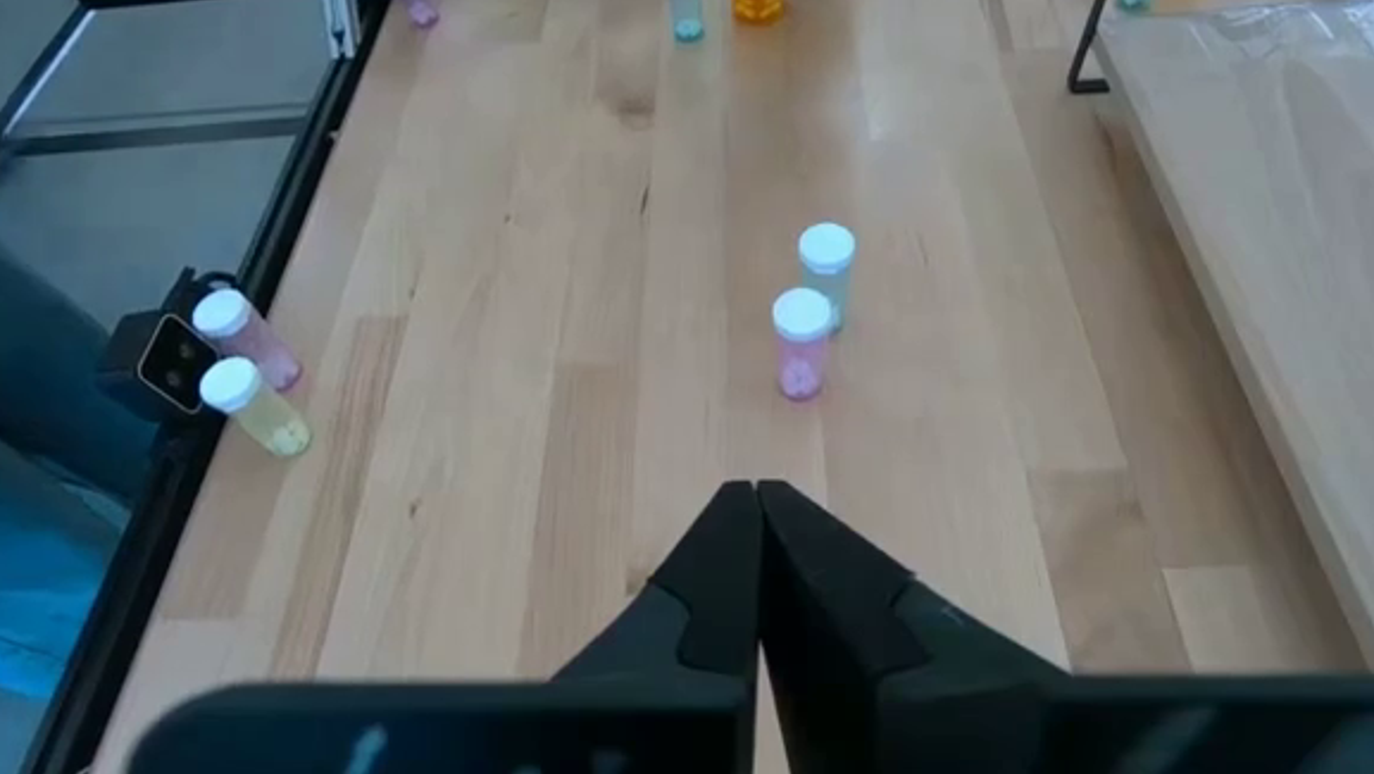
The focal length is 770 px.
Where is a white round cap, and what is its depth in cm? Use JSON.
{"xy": [229, 384], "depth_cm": 36.5}
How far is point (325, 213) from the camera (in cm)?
51.7
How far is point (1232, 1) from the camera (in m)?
0.54
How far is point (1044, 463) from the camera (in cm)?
36.3
